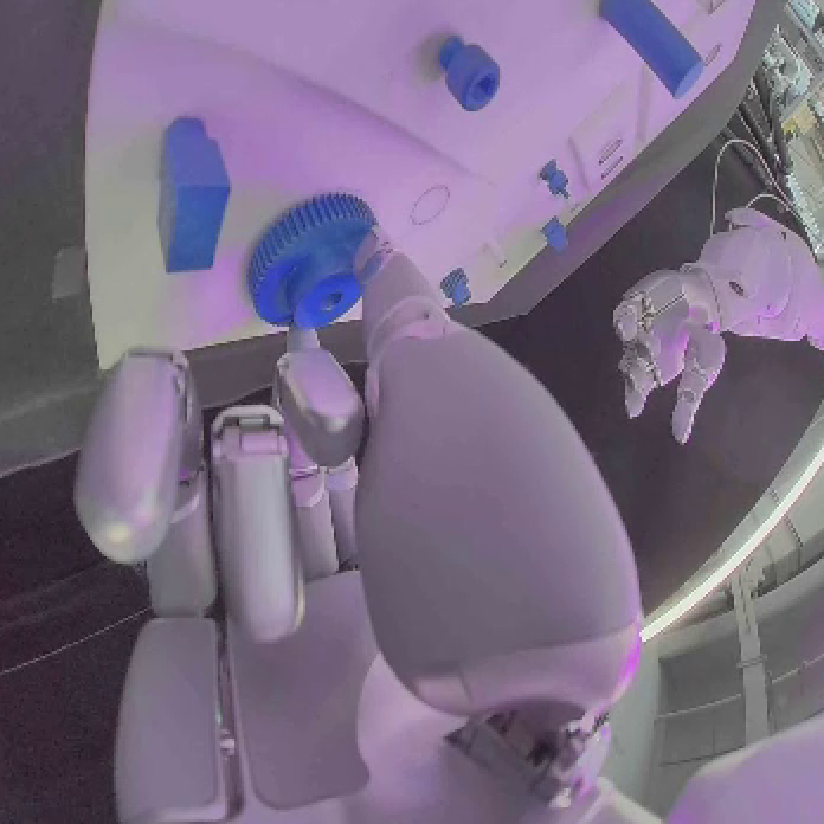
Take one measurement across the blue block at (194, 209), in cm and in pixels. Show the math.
Physical size ≈ 2.9 cm
Endpoints: (194, 119), (194, 268)
Size in the image = 268 − 119 = 149 px
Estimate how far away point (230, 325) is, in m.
0.14
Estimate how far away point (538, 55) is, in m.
0.09
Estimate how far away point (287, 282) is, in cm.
11.8
